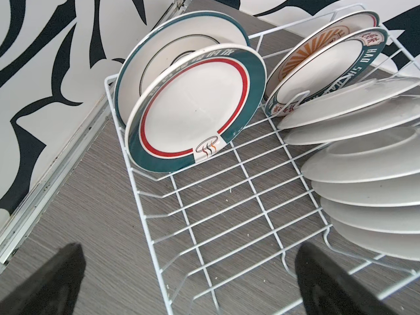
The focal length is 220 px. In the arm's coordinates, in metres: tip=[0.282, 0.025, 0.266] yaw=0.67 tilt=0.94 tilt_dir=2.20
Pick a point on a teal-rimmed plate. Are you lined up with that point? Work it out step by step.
Teal-rimmed plate: pixel (191, 113)
Going straight down, the gripper lands at: (175, 253)
Error right in the image ≈ 0.018 m
Error up in the image ≈ 0.159 m
Image right, in the arm's axes = (cos(yaw), sin(yaw)) = (cos(0.67), sin(0.67)) = (0.784, 0.621)
Image up, in the arm's axes = (-sin(yaw), cos(yaw)) = (-0.621, 0.784)
Move = error right × image right + error up × image up = 0.018 × (0.784, 0.621) + 0.159 × (-0.621, 0.784) = (-0.085, 0.136) m
New position = tip + move = (0.282, 0.025) + (-0.085, 0.136) = (0.197, 0.161) m
Distance to move = √((-0.085)² + 0.136²) = 0.160 m
Lined up (within 0.02 m)? 0.160 ≥ 0.02, so no
